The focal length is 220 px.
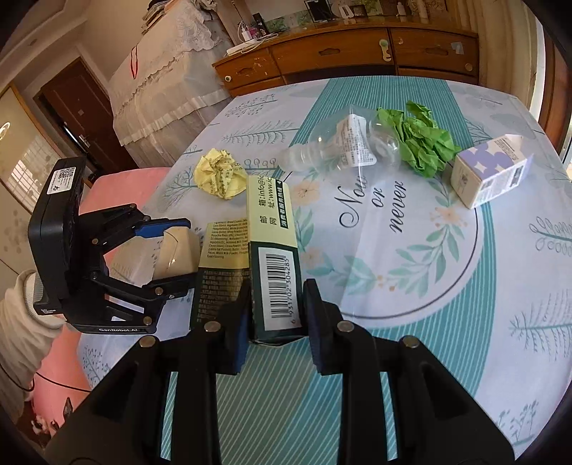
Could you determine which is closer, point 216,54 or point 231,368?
point 231,368

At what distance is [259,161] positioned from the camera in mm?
270

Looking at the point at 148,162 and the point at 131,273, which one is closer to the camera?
the point at 131,273

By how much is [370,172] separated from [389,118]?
5.7cm

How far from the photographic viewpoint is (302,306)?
0.104m

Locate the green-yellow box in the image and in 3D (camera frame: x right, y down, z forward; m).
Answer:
(271, 258), at (-0.004, 0.016, 0.108)

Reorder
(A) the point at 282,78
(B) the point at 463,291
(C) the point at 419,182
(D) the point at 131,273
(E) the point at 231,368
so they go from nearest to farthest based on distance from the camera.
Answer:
(E) the point at 231,368 → (B) the point at 463,291 → (C) the point at 419,182 → (D) the point at 131,273 → (A) the point at 282,78

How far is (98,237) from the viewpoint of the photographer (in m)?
0.155

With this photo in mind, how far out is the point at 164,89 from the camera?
3.416ft

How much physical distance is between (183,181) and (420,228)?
1.064 feet

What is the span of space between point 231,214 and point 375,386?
0.212 metres

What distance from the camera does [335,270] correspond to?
0.514 ft

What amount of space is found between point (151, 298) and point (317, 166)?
0.198 meters

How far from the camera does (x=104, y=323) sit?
11.1 centimetres

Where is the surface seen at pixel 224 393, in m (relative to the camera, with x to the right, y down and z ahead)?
(-0.042, 0.129, 0.128)

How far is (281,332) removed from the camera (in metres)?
0.092

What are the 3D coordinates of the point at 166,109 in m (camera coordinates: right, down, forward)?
(-0.735, -0.747, 1.148)

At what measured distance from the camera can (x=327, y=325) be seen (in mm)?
77
